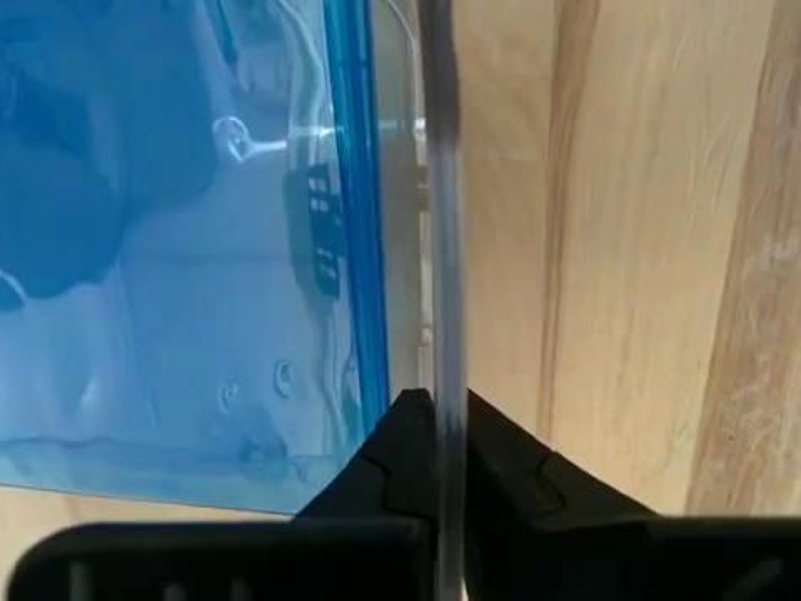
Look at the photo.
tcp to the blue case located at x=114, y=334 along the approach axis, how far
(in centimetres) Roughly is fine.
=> 7 centimetres
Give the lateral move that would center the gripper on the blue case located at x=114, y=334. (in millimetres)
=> Left by 102 millimetres
